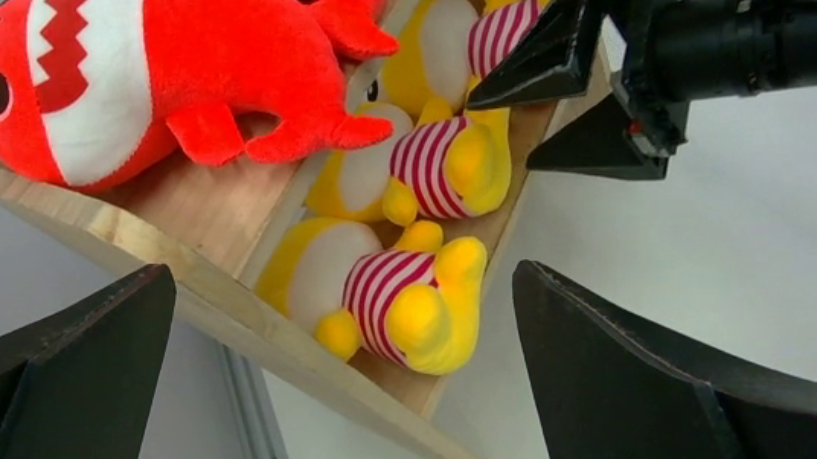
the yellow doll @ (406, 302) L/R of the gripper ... right
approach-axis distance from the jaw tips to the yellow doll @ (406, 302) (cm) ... 11
